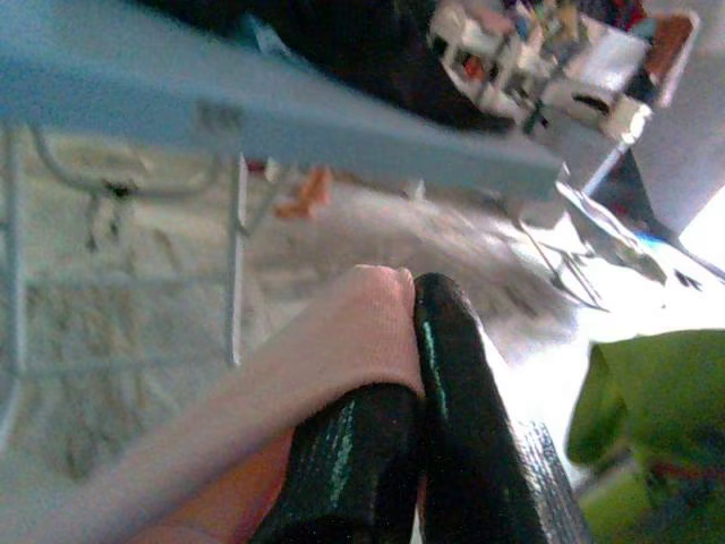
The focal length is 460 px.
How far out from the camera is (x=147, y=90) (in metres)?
0.263

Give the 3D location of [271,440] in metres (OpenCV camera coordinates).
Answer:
(-0.012, 0.024, 0.063)

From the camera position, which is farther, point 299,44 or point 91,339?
point 91,339

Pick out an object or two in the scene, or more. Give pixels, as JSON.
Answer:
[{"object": "pink fabric", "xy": [307, 375]}]

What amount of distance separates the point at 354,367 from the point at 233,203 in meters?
0.823

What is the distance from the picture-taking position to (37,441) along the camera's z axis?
78.3 centimetres

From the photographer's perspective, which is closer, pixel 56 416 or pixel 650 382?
pixel 650 382

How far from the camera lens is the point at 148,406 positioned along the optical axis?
0.889 meters

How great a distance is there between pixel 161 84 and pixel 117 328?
2.883 ft

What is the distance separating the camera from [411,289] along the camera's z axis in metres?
0.089

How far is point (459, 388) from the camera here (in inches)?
2.37

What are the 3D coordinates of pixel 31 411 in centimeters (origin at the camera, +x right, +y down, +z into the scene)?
(-58.8, 26.0, 81.3)

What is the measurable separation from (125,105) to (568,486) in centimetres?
28.7

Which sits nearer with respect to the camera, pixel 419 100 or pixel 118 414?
pixel 419 100

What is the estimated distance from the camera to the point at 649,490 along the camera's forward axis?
1.428 feet

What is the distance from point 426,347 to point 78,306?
113.2cm

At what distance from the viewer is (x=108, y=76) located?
25.0cm

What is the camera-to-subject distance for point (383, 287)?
0.084m
